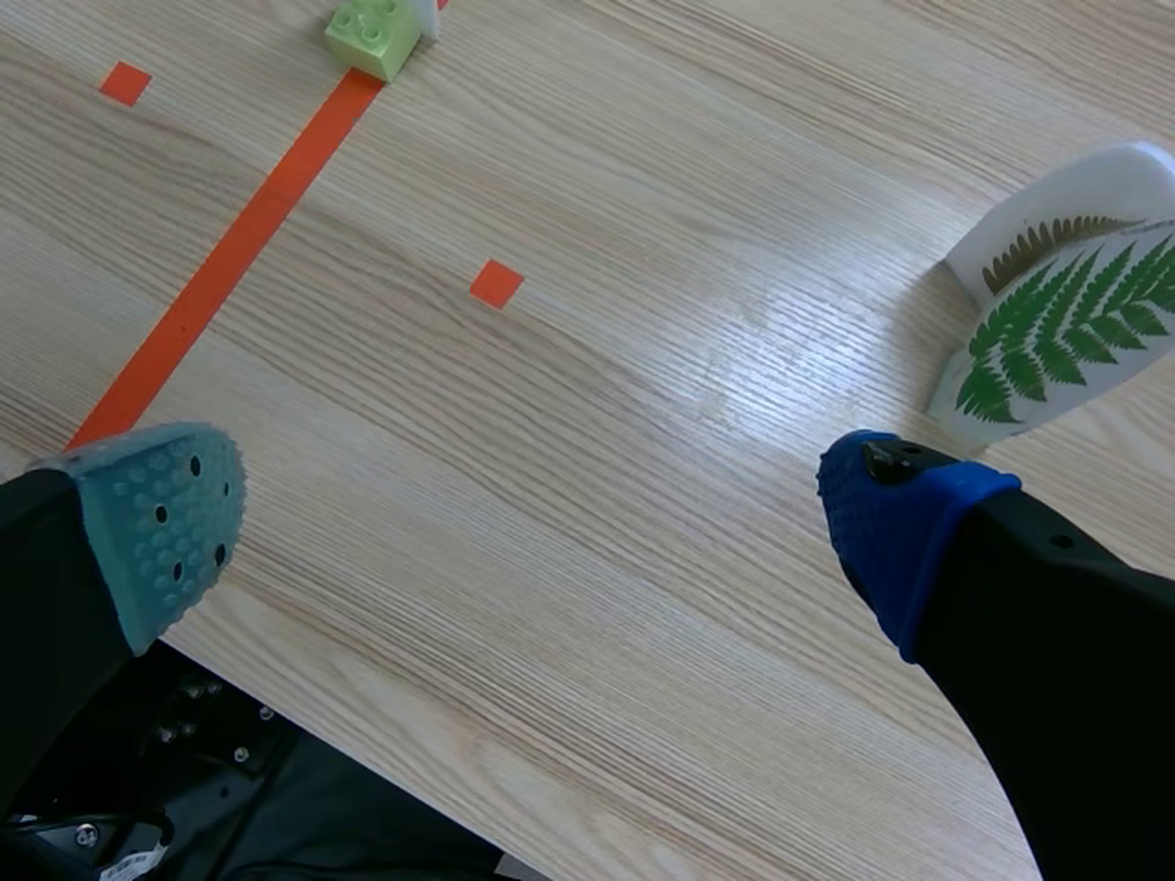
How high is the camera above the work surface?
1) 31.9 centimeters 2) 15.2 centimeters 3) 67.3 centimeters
1) 31.9 centimeters
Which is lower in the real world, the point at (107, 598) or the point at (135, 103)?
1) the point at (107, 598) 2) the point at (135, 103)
2) the point at (135, 103)
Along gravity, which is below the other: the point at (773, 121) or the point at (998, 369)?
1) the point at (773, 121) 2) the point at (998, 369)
1) the point at (773, 121)
